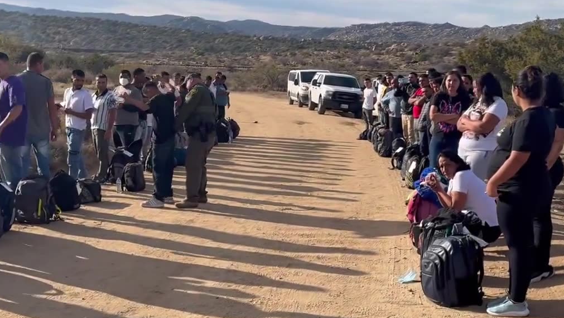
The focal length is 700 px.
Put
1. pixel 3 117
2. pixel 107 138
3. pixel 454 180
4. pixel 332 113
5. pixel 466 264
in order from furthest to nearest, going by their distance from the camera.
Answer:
pixel 332 113, pixel 107 138, pixel 3 117, pixel 454 180, pixel 466 264

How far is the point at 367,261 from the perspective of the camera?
7257mm

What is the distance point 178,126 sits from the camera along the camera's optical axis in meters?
9.39

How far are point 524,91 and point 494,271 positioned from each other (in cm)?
222

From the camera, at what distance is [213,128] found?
9519 mm

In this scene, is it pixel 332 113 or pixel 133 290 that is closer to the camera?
pixel 133 290

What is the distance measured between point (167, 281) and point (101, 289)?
596 mm

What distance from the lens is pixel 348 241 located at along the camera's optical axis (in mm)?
8095

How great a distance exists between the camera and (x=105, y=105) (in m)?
10.8

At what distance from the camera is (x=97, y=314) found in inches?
214

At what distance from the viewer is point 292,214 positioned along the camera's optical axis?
945cm

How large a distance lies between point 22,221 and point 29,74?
1931 mm

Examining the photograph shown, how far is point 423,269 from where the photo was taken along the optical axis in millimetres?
5941

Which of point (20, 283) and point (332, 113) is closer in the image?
point (20, 283)

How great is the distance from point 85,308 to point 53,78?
37.3 metres

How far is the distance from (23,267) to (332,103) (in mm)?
20487

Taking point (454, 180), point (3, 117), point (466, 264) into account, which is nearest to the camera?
point (466, 264)

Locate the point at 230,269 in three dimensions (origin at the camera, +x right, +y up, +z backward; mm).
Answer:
(-499, -1067, -6792)

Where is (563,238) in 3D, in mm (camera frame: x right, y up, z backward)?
(3234, -910, -8200)

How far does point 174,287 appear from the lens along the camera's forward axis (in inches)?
243

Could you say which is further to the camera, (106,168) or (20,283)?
(106,168)

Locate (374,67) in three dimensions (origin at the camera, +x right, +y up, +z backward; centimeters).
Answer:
(792, 789, -6044)

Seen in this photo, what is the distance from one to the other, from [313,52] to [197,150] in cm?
6949
